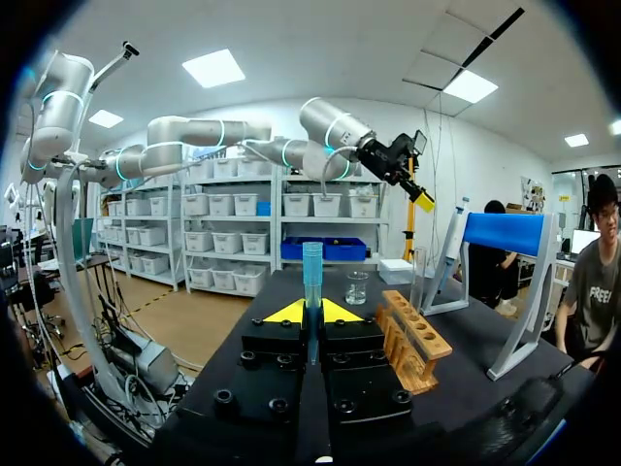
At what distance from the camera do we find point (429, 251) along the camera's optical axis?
8.234 ft

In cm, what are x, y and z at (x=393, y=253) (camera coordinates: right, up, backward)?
(102.1, -34.0, -250.0)

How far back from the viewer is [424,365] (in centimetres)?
24.4

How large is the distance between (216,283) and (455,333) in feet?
7.519

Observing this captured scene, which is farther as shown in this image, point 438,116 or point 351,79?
point 438,116

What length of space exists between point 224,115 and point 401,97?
254.4cm

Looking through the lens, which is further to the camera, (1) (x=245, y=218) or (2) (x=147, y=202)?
(2) (x=147, y=202)

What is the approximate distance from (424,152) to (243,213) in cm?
249.5

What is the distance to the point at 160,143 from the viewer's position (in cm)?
43.2

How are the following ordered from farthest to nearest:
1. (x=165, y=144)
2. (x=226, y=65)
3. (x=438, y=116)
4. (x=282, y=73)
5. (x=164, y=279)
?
(x=438, y=116)
(x=164, y=279)
(x=282, y=73)
(x=226, y=65)
(x=165, y=144)

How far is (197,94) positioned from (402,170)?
299.9 cm

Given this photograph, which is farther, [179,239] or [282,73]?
[179,239]

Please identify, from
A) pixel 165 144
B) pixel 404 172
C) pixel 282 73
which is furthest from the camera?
pixel 282 73

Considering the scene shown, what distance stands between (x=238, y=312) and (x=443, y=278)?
1.948 m

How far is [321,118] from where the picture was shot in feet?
1.419

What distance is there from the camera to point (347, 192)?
2383 millimetres

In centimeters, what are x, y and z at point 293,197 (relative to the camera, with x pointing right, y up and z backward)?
(-21.1, 30.2, -204.5)

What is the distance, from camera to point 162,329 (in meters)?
1.271

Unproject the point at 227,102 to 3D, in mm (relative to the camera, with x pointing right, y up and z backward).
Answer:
(-1275, 1834, -2404)

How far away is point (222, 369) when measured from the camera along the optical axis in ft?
0.846

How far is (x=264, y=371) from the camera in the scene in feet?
0.206

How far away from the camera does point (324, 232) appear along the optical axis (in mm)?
2567

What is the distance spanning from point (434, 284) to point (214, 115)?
330.5 centimetres
